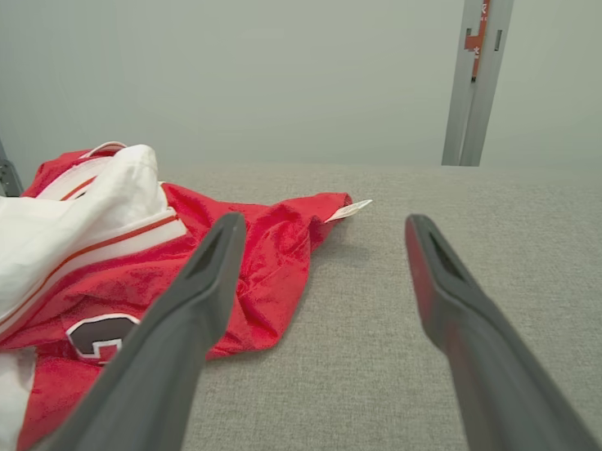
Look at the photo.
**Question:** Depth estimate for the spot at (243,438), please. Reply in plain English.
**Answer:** Looks like 0.216 m.

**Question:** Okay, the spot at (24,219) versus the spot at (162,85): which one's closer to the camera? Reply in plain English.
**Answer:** The spot at (24,219) is closer to the camera.

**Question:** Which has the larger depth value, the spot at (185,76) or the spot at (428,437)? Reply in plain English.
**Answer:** The spot at (185,76) is more distant.

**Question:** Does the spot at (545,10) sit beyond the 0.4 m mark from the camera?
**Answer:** Yes

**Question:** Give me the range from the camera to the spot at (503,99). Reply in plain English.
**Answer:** About 0.720 m from the camera.

